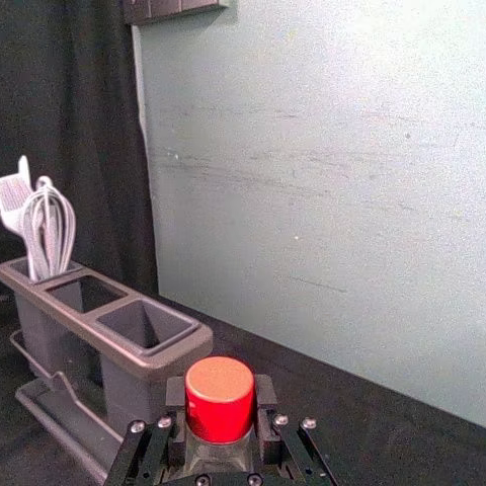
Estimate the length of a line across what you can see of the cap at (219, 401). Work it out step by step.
True size ≈ 3.0 cm
Opposite edges: (219, 356), (219, 441)
Size in the image = 441 - 356 = 85 px
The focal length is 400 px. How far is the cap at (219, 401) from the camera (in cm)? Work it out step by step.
Distance from the camera = focal length · true size / size in the image = 400 · 3.0 / 85 = 14.1 cm
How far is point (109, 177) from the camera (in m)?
0.998
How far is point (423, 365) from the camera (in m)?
0.711
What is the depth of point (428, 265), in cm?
65.9
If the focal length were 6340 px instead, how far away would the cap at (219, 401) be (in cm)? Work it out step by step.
Distance from the camera = focal length · true size / size in the image = 6340 · 3.0 / 85 = 223.8 cm
